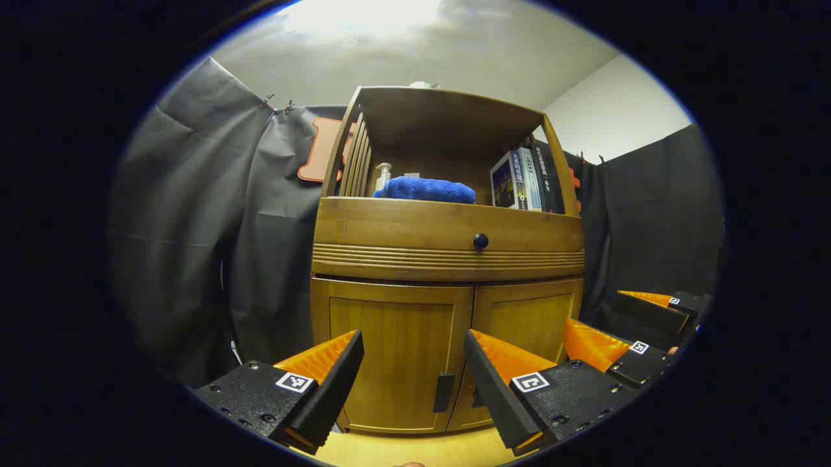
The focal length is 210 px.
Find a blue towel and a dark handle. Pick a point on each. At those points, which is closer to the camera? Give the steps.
Blue towel: at (405, 187), depth ≈ 36.3 cm
Dark handle: at (445, 378), depth ≈ 27.2 cm
Depths: 27.2 < 36.3
Closer: dark handle
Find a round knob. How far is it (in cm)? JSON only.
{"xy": [480, 239], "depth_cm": 31.4}
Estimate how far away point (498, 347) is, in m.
0.11
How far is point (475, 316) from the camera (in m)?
0.31
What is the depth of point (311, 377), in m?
0.07
